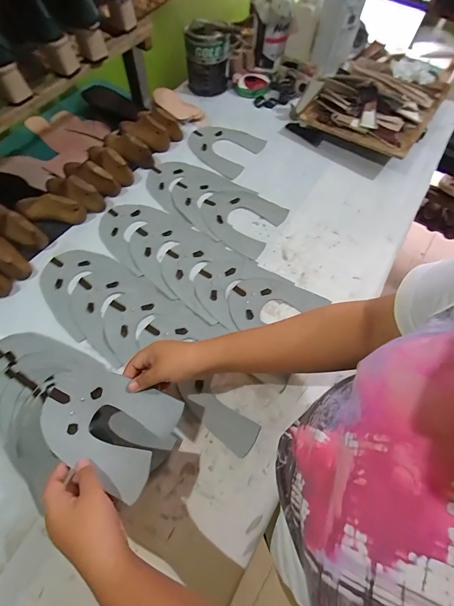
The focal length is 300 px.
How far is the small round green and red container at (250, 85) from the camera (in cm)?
81.3
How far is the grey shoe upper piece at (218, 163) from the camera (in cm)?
71.6
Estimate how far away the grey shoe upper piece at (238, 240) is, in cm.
62.3
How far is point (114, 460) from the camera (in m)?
0.350
